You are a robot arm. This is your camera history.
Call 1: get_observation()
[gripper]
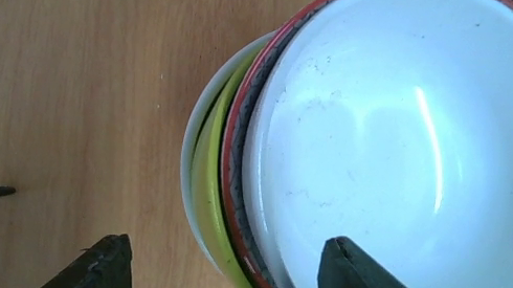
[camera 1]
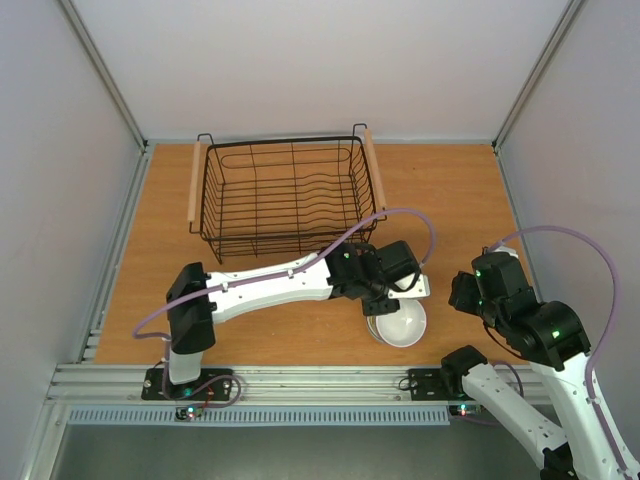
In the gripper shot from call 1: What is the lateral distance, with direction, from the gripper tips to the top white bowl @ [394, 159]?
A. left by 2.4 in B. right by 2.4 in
B
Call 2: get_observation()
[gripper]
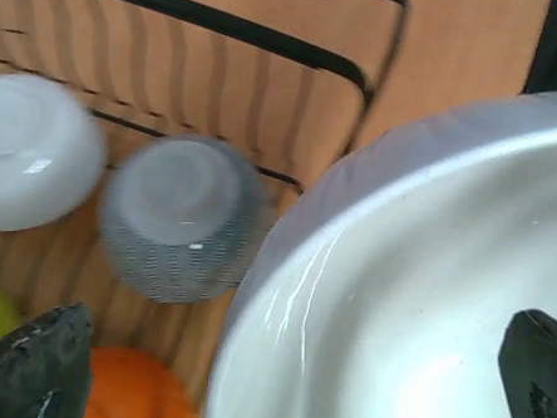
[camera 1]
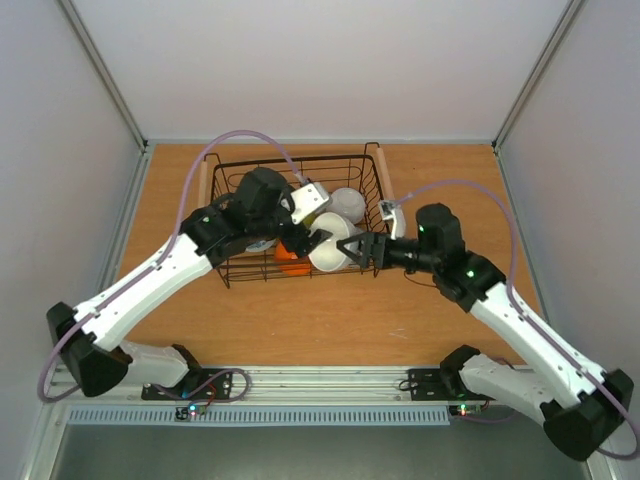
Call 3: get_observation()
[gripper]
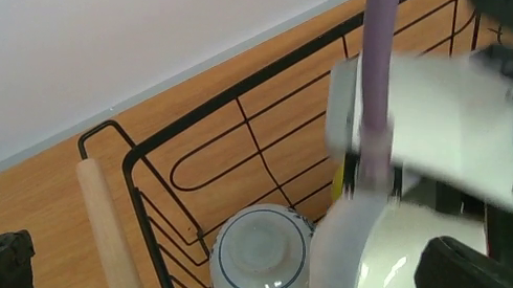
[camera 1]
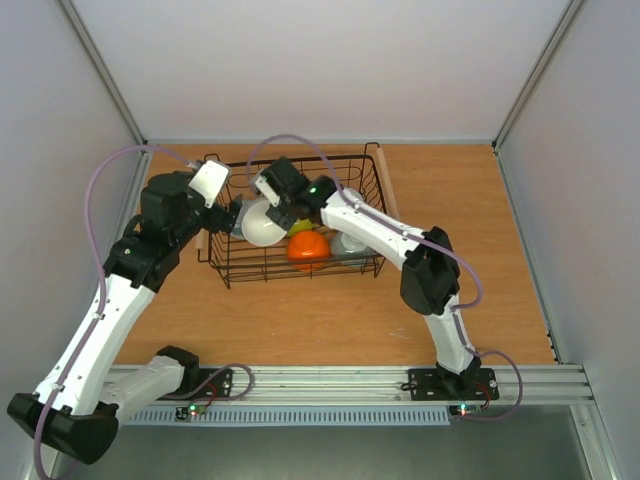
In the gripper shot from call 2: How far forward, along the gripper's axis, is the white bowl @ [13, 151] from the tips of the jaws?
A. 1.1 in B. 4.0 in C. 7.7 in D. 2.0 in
C
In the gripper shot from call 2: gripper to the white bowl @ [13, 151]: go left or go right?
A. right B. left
B
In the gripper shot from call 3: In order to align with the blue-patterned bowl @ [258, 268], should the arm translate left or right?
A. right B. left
A
